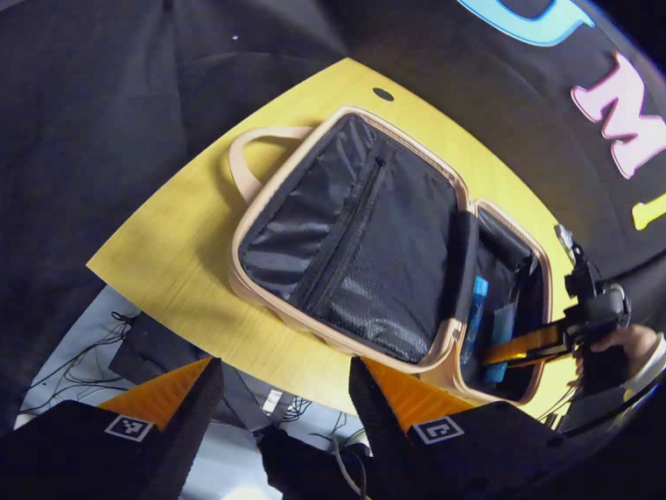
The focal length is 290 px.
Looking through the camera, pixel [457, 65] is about 0.44 m away.
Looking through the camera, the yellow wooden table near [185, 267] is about 0.21 m away.
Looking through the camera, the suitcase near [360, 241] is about 0.25 m away.
